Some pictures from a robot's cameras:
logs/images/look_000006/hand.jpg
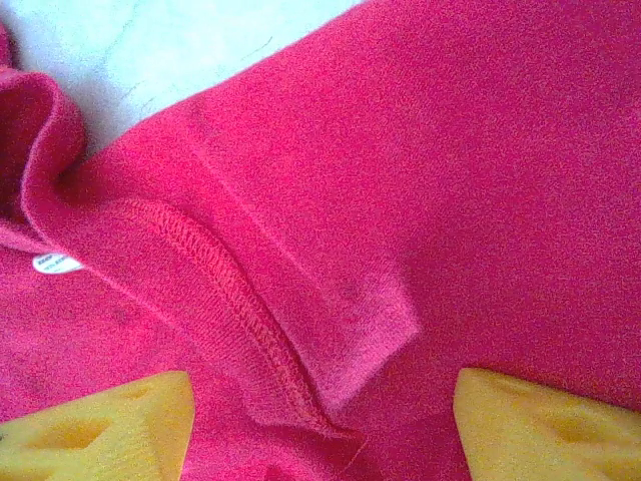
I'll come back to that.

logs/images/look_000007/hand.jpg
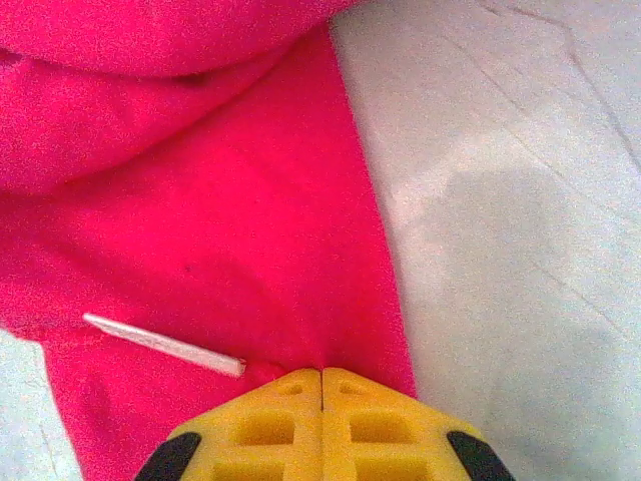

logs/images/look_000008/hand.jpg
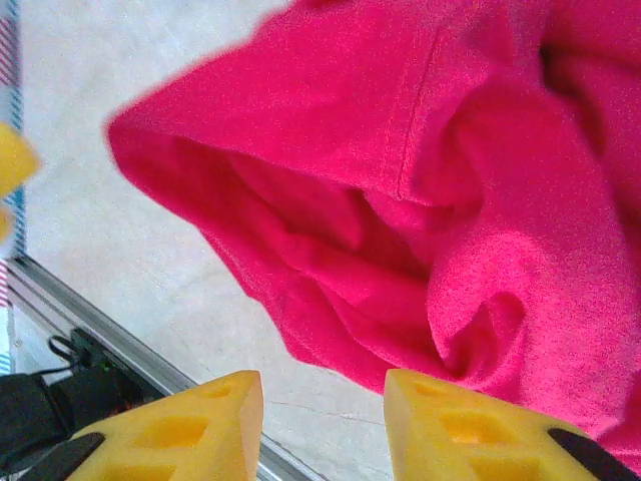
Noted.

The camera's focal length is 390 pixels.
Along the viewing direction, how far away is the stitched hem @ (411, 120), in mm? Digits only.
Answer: 127
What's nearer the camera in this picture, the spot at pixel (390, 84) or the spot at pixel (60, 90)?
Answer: spot at pixel (390, 84)
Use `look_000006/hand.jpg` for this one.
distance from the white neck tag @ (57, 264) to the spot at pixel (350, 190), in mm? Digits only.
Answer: 104
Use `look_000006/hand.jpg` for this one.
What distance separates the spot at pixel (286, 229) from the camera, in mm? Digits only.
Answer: 100
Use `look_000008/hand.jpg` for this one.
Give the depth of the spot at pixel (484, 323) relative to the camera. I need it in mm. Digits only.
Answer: 146
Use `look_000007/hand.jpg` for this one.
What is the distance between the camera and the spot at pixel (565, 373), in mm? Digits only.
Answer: 77
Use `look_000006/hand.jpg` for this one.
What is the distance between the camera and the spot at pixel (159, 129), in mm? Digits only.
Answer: 113
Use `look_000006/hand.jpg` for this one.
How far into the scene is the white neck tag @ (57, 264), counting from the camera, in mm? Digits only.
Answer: 131
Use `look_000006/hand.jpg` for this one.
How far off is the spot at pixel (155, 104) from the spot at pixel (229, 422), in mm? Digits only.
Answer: 101
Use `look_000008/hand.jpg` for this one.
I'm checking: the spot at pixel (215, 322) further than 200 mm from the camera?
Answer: yes
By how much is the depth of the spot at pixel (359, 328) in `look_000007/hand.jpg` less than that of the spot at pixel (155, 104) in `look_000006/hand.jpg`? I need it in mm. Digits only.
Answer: 33
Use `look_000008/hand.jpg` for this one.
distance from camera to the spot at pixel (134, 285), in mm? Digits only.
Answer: 428
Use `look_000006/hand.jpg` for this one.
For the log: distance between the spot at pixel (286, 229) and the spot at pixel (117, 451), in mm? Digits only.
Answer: 58
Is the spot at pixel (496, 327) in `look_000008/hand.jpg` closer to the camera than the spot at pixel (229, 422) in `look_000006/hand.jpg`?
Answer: no
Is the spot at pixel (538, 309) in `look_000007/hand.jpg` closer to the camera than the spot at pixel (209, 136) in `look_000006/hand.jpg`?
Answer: yes
